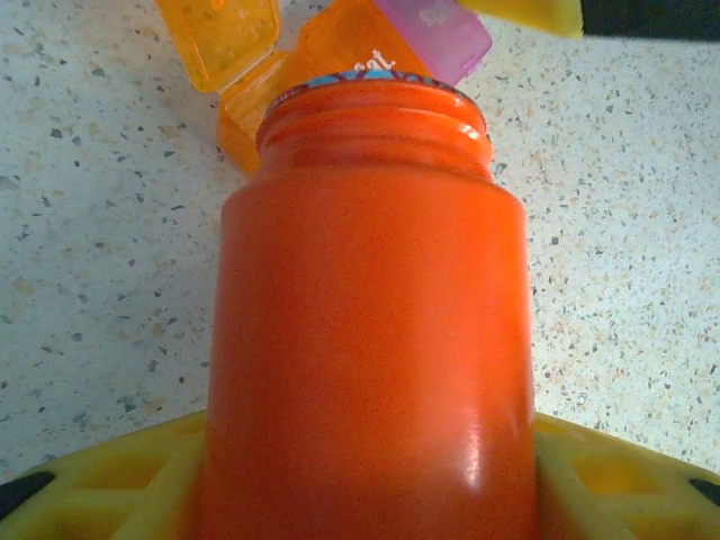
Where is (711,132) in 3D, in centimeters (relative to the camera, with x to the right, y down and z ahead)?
(17.6, -6.9, 21.7)

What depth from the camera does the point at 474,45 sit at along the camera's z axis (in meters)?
0.14

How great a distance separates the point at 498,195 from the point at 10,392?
0.380 feet

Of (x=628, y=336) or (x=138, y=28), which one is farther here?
(x=628, y=336)

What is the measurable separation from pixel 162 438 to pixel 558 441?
63mm

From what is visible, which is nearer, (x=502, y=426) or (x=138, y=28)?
(x=502, y=426)

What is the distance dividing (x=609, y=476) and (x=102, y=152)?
5.12 inches

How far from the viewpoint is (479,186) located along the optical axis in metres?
0.06

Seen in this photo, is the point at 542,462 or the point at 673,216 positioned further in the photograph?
the point at 673,216

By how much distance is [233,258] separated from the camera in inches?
2.37

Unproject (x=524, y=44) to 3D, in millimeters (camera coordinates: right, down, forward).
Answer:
(66, -90, 174)

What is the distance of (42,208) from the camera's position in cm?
10.7

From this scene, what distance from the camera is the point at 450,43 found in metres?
0.13

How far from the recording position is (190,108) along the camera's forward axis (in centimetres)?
12.3

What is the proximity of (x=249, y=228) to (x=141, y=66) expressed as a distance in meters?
0.09

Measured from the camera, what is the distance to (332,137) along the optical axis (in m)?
0.06

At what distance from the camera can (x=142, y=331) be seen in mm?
113

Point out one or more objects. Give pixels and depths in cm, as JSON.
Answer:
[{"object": "orange pill bottle", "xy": [371, 338], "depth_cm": 5.2}, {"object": "orange lid", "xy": [219, 39], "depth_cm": 9.7}]
